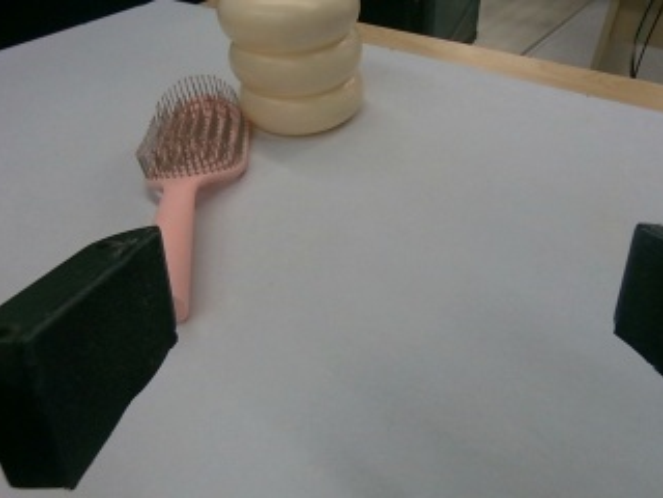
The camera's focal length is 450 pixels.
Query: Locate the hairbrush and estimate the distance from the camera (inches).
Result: column 185, row 169, 12.1 inches
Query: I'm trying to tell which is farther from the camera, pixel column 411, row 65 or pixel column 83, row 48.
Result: Pixel column 83, row 48
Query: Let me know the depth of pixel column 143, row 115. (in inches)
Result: Roughly 16.2 inches
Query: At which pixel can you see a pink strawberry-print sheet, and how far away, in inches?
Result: Can't see any pink strawberry-print sheet
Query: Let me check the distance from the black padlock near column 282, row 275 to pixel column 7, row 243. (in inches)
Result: Black padlock not visible
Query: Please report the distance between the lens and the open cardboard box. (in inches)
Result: Not found
